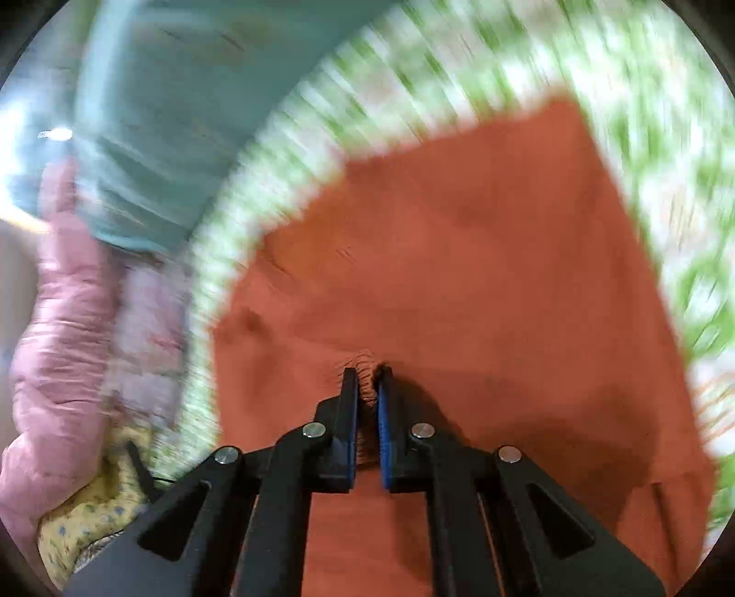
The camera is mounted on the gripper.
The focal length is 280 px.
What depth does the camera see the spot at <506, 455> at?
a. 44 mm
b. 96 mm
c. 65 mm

c

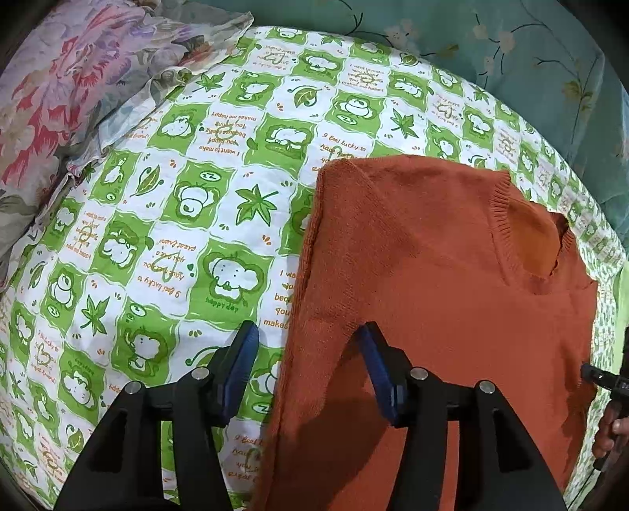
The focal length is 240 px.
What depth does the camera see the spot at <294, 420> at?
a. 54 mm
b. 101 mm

b

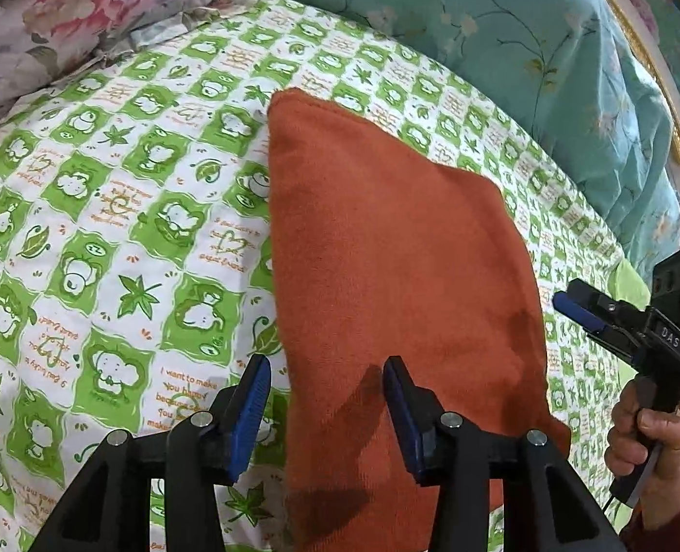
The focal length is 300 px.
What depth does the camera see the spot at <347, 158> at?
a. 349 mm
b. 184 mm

b

